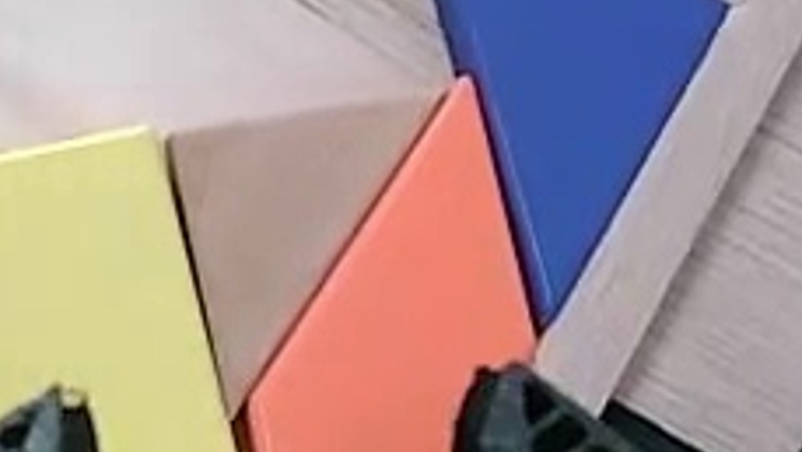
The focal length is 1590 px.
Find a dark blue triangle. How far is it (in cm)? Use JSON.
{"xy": [579, 40], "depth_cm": 19.7}
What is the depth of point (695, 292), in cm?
19.9
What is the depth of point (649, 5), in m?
0.20
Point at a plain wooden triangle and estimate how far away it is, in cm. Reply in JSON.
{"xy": [278, 190], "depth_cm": 18.8}
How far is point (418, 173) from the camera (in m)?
0.19
